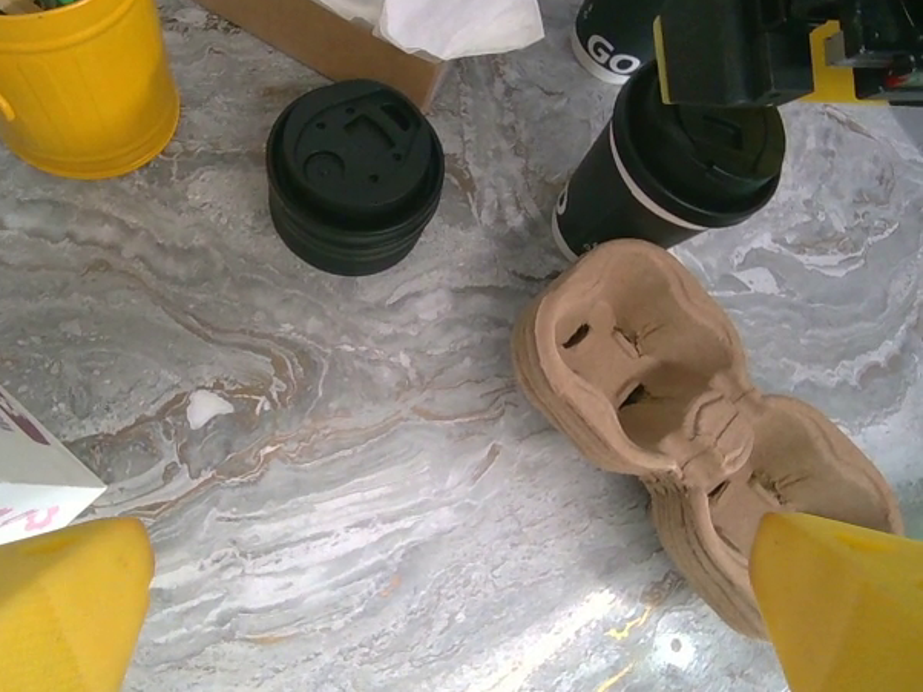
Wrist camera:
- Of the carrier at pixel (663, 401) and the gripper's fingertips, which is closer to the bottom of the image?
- The gripper's fingertips are closer to the bottom edge than the carrier at pixel (663, 401).
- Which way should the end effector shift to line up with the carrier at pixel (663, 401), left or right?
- I'm going with right.
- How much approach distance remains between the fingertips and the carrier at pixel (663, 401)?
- I'd say 197 mm.
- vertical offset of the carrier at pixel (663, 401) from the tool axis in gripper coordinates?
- You'd move 99 mm down.
